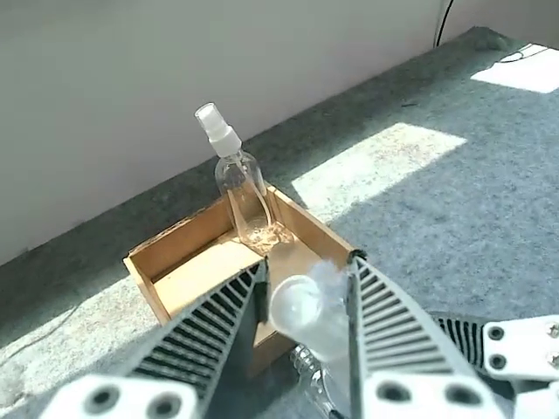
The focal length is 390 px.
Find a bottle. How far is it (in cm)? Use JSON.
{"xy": [239, 179], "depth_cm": 35.0}
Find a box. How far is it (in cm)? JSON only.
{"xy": [196, 253], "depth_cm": 39.7}
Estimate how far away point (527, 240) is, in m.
0.346
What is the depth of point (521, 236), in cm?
35.0
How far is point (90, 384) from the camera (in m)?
0.077
